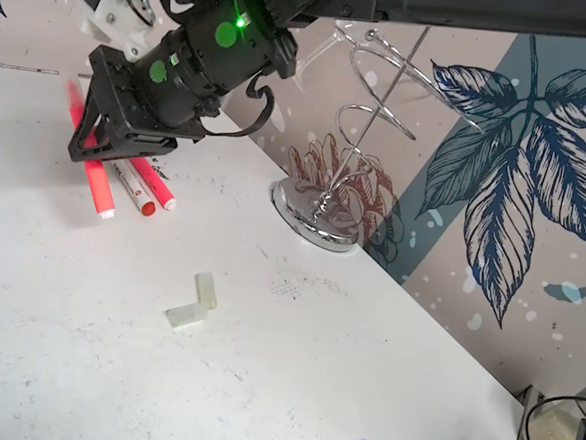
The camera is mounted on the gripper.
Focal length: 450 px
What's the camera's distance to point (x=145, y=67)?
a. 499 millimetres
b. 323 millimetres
b.

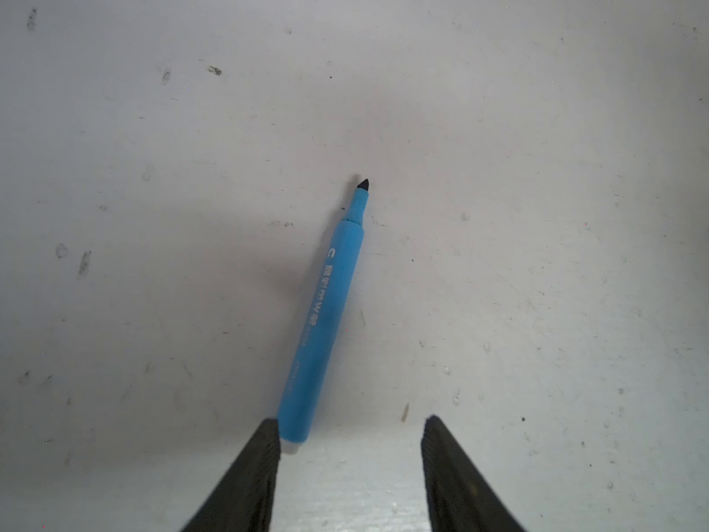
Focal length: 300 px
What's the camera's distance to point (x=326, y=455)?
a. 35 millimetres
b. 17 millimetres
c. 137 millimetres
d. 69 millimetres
c.

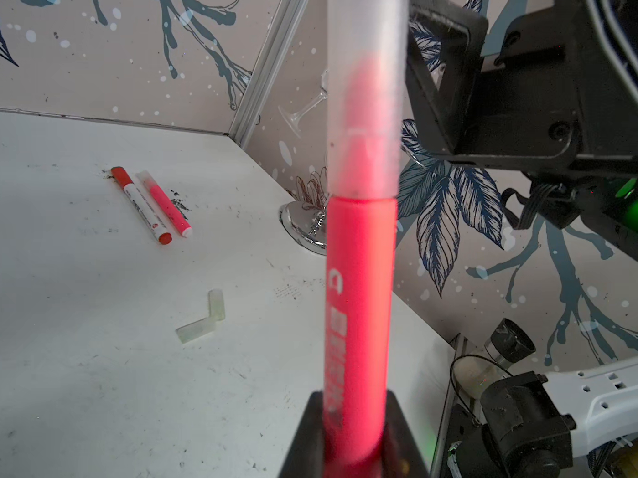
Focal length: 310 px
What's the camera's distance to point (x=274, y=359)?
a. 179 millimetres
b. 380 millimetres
b.

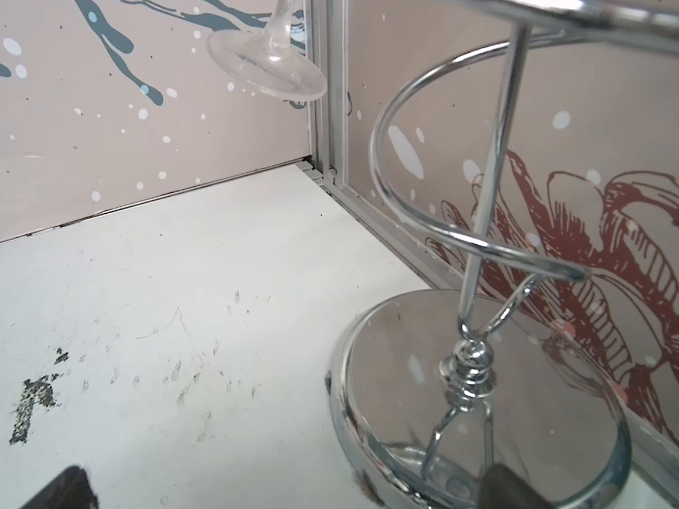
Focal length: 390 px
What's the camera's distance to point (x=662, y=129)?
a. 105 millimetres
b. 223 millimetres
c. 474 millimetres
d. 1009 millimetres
b.

